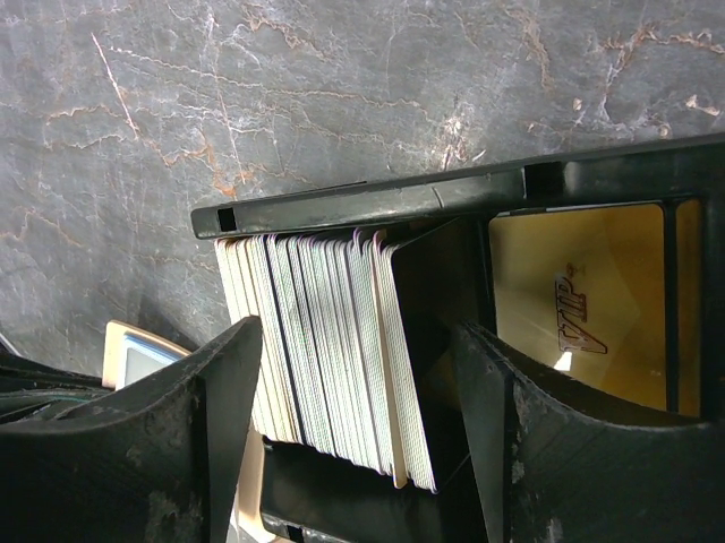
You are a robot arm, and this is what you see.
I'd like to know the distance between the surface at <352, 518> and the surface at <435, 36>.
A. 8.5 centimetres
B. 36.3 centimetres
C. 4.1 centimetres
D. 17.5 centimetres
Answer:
D
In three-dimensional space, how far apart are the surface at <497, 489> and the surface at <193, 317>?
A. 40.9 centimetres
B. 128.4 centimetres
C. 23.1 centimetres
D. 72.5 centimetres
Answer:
C
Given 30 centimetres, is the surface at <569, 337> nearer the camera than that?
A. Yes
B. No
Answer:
A
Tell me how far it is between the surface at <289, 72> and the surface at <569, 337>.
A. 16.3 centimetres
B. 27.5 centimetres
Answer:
A
